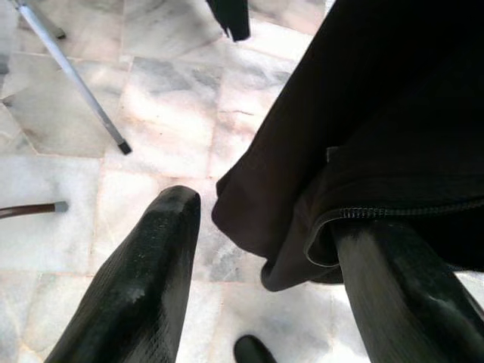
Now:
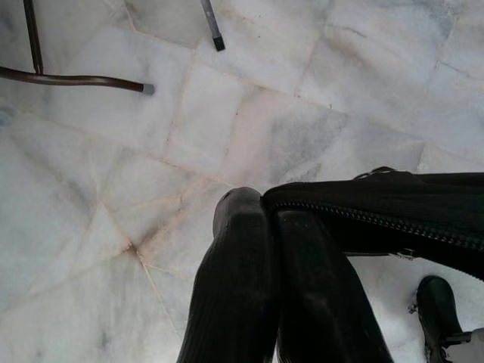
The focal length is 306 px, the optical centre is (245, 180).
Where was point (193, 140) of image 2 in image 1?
[118, 244]
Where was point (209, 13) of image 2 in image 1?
[108, 124]
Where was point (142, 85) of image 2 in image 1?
[53, 205]
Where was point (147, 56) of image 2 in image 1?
[54, 175]
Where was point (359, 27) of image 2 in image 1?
[245, 108]
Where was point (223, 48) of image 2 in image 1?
[130, 150]
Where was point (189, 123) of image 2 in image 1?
[111, 229]
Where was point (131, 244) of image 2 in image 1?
out of view
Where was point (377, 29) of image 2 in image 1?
[260, 106]
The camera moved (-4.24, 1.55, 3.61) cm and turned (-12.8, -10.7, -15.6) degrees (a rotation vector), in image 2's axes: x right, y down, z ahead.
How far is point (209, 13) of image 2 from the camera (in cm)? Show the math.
In image 1: (108, 124)
Lens distortion: small
Corrected for the turn = (108, 124) rotated by (12.8, 10.7, 15.6) degrees = (193, 27)
Disparity in x = 193 - 209 = -16 px
Pixels from centre = 193 - 245 = -52 px
Depth = (focal length × move right - pixels from centre × move ahead) / disparity = (306 × (-4.24) - (-52) × 3.61) / (-16) = (-1297.44 - (-187.72)) / (-16) = -1109.72 / (-16) = 69.4 cm
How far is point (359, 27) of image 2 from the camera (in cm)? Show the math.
In image 1: (245, 108)
Lens distortion: small
Corrected for the turn = (245, 108) rotated by (12.8, 10.7, 15.6) degrees = (336, 40)
Disparity in x = 336 - 359 = -23 px
Pixels from centre = 336 - 245 = 91 px
Depth = (focal length × move right - pixels from centre × move ahead) / disparity = (306 × (-4.24) - 91 × 3.61) / (-23) = (-1297.44 - 328.51) / (-23) = -1625.95 / (-23) = 70.7 cm
